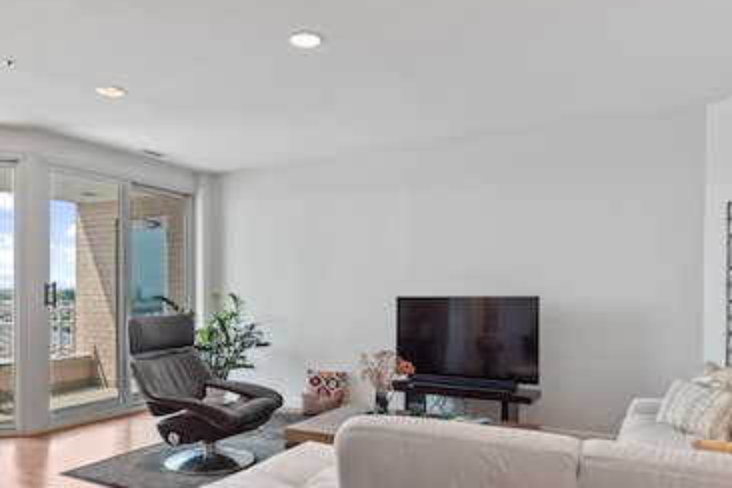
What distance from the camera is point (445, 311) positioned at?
15.4ft

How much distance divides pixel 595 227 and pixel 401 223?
62.7 inches

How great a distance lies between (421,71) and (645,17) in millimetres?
1144

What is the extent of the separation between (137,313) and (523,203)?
367cm

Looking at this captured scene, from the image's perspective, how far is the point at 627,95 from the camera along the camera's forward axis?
13.2ft

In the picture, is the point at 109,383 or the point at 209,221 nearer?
the point at 109,383

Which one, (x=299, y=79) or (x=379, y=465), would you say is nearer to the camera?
(x=379, y=465)

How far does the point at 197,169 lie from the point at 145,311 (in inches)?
62.3

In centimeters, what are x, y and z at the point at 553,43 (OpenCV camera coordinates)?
(93, -100, 315)

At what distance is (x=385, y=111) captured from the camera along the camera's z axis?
427cm

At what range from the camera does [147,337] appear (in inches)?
150

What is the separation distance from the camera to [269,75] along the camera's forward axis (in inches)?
138

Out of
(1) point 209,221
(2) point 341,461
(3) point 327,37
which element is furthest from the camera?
(1) point 209,221

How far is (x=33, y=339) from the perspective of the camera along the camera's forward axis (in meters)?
4.48

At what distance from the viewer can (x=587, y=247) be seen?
4.62m

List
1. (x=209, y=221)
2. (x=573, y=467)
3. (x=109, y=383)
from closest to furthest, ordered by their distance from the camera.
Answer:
(x=573, y=467) → (x=109, y=383) → (x=209, y=221)

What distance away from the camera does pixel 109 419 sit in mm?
5046

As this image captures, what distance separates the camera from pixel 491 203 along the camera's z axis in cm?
497

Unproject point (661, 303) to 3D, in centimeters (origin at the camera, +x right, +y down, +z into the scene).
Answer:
(209, 44, 434)

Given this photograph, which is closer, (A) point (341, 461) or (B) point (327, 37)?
(A) point (341, 461)

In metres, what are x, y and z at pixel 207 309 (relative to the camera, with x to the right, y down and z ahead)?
(-1.75, 0.72, 6.21)

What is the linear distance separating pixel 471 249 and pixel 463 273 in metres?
0.21

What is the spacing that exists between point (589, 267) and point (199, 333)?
137 inches
